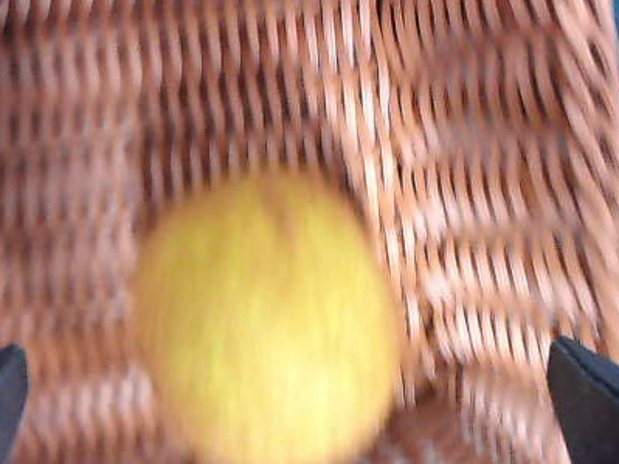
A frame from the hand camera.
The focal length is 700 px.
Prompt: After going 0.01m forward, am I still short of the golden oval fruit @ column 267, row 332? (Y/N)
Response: Y

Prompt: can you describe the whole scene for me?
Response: a round yellow fruit with a slightly darker mark near its top sits against brown woven wicker that looks like a basket. dark gripper tips poke in from the left and right edges near the bottom. the picture is blurry, and there's a bit of blue in the top right corner.

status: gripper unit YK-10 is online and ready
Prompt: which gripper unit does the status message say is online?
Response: the gripper unit that's online is YK-10.

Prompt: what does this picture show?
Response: a blurry, round yellow fruit in front of brown woven wicker, with dark gripper tips at the lower left and right edges.

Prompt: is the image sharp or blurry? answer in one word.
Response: blurry

